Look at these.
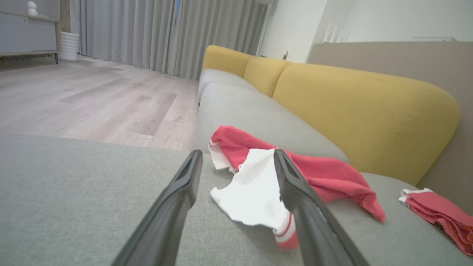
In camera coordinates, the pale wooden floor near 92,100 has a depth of one thousand three hundred sixty-five millimetres.
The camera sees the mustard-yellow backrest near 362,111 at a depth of seven hundred thirty-three millimetres.
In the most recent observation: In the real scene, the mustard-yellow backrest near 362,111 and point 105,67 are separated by three thousand thirty-four millimetres, point to point.
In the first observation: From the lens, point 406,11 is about one thousand one hundred forty-three millimetres away.
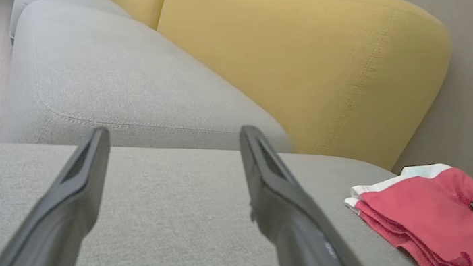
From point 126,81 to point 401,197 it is four hundred seventy-two millimetres.
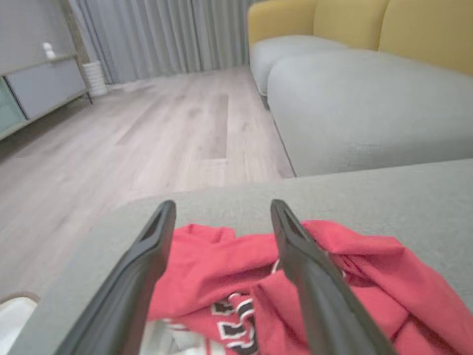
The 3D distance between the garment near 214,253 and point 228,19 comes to three thousand four hundred twenty-six millimetres.
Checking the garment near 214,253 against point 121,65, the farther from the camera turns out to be point 121,65.
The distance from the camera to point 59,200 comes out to one thousand nine millimetres.
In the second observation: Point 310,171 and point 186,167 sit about two hundred twenty-four millimetres from each other.
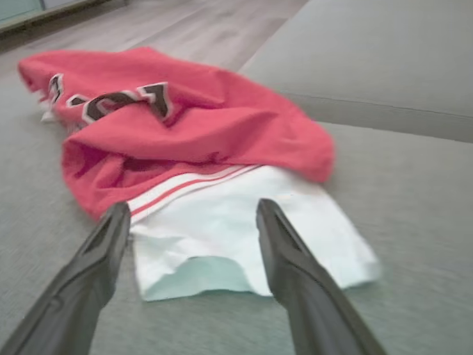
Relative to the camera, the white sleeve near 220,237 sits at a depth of one hundred eighty-eight millimetres.
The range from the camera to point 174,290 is one hundred sixty-nine millimetres.
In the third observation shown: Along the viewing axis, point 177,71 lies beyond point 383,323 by three thousand one hundred fourteen millimetres.
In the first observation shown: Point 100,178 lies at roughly two hundred thirty-eight millimetres from the camera.
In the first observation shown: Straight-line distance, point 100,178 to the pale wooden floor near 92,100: one thousand five hundred seven millimetres.
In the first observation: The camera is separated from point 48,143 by two hundred eighty-three millimetres.
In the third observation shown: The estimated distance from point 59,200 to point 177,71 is two thousand seven hundred nineteen millimetres.
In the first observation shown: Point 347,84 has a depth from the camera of eight hundred forty-six millimetres.
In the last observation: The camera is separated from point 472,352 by one hundred fifty-six millimetres.
